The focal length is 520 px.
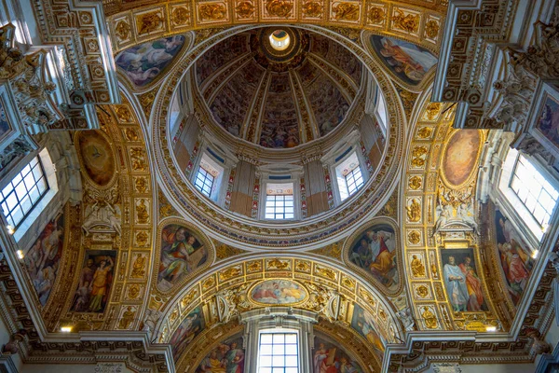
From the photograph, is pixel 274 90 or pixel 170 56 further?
pixel 274 90

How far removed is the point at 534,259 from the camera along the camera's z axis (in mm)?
14844

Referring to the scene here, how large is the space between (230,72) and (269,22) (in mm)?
13338

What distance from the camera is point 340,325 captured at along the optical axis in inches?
768

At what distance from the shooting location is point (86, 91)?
1105 centimetres

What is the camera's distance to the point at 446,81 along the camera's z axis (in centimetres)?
1102

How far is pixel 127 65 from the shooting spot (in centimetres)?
1509

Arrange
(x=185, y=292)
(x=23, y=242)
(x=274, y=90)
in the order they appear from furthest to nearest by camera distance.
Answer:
(x=274, y=90), (x=185, y=292), (x=23, y=242)

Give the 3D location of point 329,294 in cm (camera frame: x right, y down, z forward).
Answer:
(181, 390, 1891)

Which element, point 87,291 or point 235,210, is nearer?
point 87,291

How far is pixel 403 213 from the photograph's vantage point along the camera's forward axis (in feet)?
57.7

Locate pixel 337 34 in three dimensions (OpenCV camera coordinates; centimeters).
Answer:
(167, -436, 1493)

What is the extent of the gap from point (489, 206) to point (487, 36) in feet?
27.3

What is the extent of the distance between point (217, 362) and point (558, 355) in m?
11.1

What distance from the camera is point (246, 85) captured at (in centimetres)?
2653

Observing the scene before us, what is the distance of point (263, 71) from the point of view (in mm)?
26969

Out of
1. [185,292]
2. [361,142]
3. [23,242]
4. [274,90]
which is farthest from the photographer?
[274,90]

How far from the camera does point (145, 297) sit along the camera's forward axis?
16.6 meters

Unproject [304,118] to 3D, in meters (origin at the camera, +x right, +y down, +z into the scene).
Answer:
(1.20, -3.29, 25.39)

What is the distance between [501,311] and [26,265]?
14365 mm

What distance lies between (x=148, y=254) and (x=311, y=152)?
9180 mm

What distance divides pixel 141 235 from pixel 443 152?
34.0ft

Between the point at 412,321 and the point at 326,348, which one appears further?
the point at 326,348
